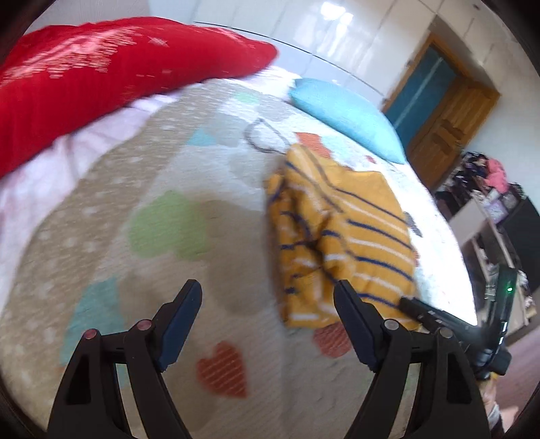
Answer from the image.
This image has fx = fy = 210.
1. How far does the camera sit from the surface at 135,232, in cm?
16.8 centimetres.
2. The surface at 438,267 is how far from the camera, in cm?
34.1 centimetres.
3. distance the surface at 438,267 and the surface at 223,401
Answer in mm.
479 millimetres.
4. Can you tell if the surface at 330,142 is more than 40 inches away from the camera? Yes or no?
No.
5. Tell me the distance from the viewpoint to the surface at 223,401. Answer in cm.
10.9 centimetres.
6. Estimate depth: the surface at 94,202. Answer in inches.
6.4 inches.
